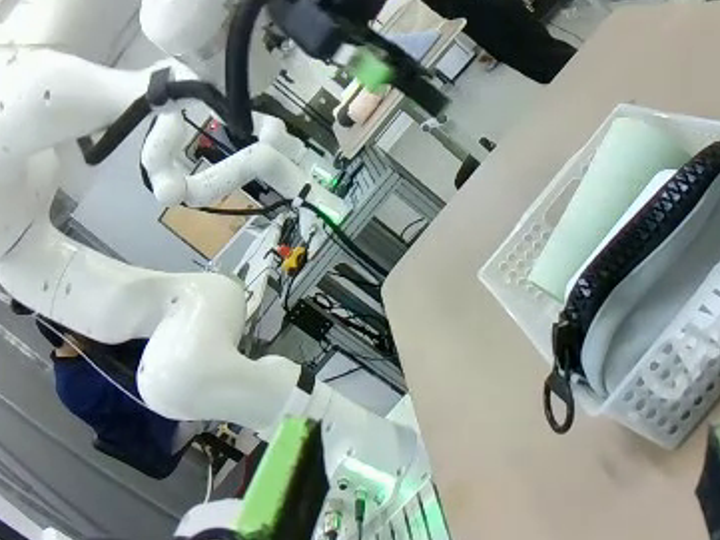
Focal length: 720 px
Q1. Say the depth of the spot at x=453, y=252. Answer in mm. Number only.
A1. 971

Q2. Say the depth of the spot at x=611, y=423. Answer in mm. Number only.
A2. 489

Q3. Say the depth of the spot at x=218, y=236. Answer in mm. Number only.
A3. 3054

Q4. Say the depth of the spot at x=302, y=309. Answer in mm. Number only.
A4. 2348

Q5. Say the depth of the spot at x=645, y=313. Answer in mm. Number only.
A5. 418

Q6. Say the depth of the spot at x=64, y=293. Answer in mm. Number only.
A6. 840

